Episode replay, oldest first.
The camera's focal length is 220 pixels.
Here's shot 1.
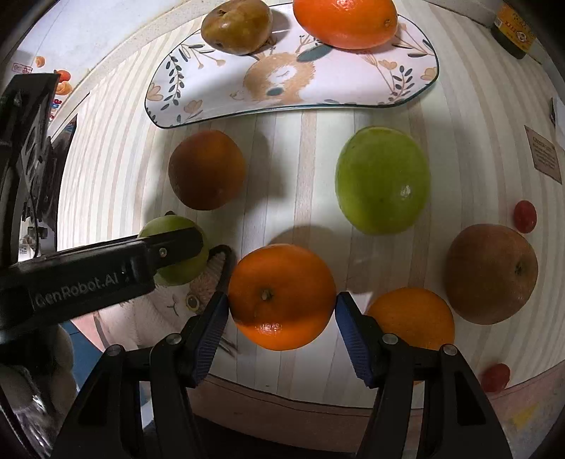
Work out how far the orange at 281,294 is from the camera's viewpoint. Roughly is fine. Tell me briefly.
The depth at the orange at 281,294 is 10 centimeters.
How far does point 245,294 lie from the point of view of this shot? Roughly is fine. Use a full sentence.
Seen from the camera, point 245,294 lies at a depth of 10 centimeters.
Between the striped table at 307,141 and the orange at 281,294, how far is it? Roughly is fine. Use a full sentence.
The distance from the orange at 281,294 to the striped table at 307,141 is 11 centimeters.
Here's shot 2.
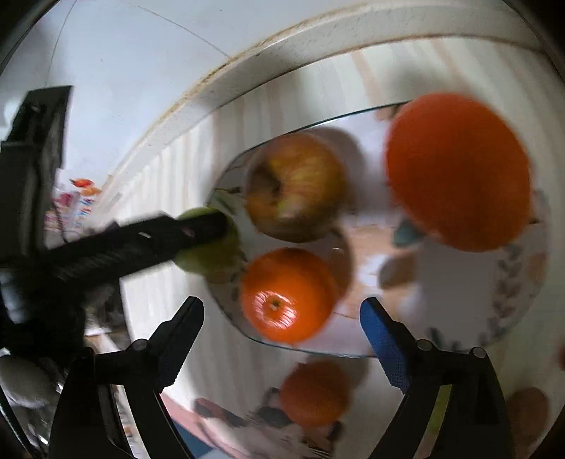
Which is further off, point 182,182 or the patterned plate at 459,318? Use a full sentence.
Given point 182,182 and the patterned plate at 459,318, the farther one from the lens is point 182,182.
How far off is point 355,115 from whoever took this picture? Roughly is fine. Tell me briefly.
Measured from the camera, point 355,115 is 13 centimeters away.
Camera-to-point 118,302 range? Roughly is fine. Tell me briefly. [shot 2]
The distance from the camera to point 118,302 is 41 centimeters.
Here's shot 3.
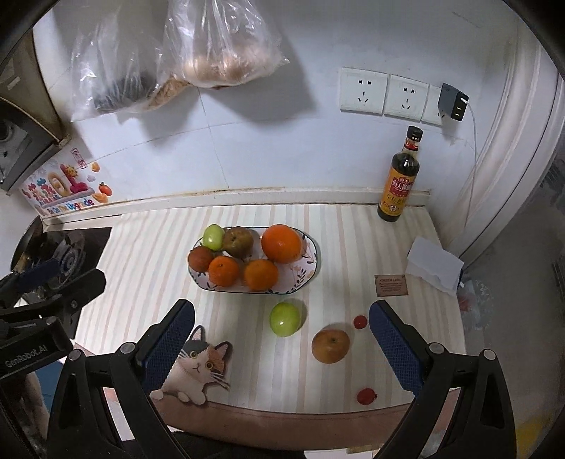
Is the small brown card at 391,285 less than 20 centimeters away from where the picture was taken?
no
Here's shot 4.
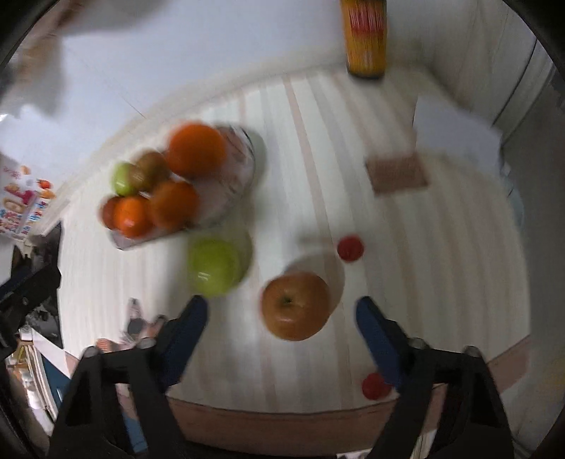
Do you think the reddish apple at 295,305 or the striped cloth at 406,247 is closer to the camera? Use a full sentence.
Of the reddish apple at 295,305 and the striped cloth at 406,247, the camera is closer to the reddish apple.
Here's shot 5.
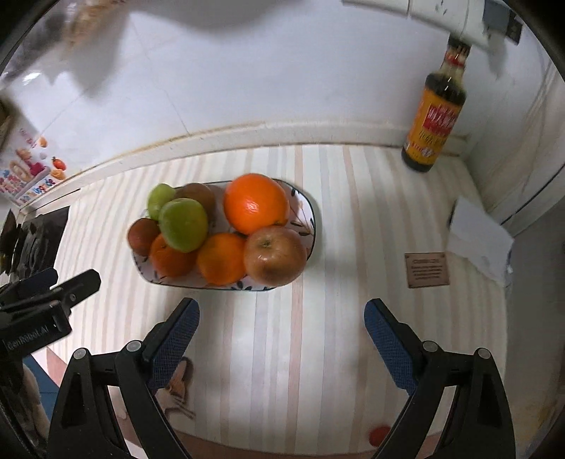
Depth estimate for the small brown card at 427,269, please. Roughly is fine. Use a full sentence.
Seen from the camera, the small brown card at 427,269 lies at a depth of 25 centimeters.
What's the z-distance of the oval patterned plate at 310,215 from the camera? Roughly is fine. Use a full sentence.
The image puts the oval patterned plate at 310,215 at a depth of 27 centimeters.
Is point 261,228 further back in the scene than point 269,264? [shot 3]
yes
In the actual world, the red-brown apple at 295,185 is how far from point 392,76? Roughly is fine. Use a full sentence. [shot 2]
Point 392,76 lies at a distance from the red-brown apple at 295,185 of about 14 centimeters.
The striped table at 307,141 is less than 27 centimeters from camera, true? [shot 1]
yes
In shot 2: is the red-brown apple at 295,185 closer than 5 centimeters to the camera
no
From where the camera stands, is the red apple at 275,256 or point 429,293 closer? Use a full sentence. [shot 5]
Of the two, the red apple at 275,256 and point 429,293, the one nearest the camera is the red apple at 275,256.
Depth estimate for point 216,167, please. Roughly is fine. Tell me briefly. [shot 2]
In camera coordinates, point 216,167 has a depth of 22 centimeters.
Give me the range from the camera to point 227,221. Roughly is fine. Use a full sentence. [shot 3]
From where the picture was taken, point 227,221 is about 54 centimeters away.
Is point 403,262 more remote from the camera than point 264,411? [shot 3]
yes
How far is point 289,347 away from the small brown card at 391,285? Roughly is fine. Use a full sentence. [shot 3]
In the real scene, point 289,347 and the small brown card at 391,285 are separated by 24 centimeters, point to point.
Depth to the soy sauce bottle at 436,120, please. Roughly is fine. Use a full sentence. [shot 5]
From where the picture was taken, the soy sauce bottle at 436,120 is about 21 centimeters away.
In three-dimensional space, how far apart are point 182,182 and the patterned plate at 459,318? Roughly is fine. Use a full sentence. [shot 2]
The patterned plate at 459,318 lies at a distance from point 182,182 of about 32 centimeters.
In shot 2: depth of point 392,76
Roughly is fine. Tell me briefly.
The range from the camera to point 392,76 is 12 centimeters.
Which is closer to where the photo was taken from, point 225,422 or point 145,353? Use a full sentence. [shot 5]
In the comparison between point 225,422 and point 145,353, the closer to the camera is point 145,353.
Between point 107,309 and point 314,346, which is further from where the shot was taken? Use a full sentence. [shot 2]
Ranking point 314,346 and point 107,309 by depth, the farther comes out as point 107,309.
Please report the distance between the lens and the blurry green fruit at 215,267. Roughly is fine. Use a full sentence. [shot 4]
The blurry green fruit at 215,267 sits 20 centimeters from the camera.
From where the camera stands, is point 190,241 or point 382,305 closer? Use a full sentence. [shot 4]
From the camera's viewpoint, the closer of point 190,241 and point 382,305 is point 382,305.
